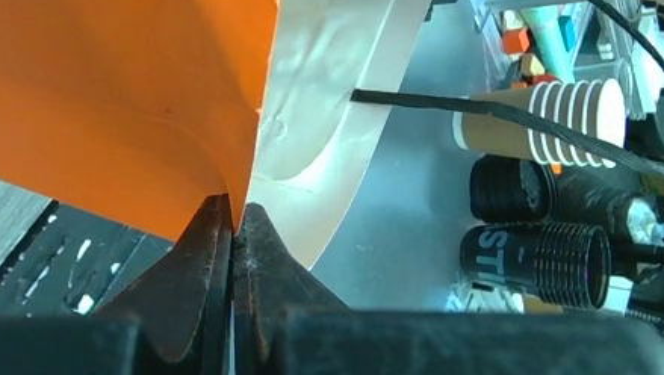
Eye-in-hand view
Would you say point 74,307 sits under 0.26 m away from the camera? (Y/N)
N
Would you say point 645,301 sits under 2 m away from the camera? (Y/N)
N
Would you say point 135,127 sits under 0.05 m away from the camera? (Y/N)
N
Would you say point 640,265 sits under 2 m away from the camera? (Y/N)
N
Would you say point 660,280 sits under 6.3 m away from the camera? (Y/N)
Y
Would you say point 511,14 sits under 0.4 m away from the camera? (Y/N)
N
